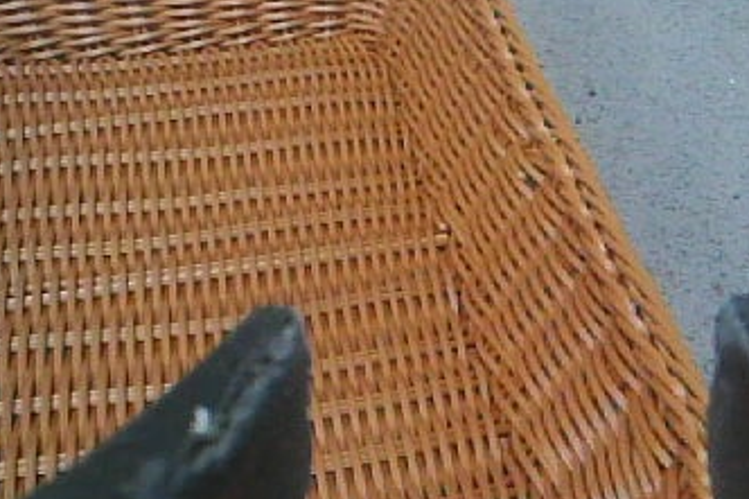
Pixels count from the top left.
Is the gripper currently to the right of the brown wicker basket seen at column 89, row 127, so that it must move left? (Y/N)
Y
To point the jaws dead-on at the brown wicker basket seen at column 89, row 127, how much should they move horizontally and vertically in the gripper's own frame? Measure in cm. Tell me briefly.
Go 15.3 cm to the left and 8.0 cm down.
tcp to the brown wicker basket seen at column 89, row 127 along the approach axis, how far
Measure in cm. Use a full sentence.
In the gripper's forward direction, the gap from the tips to the brown wicker basket seen at column 89, row 127 measures 29.6 cm.
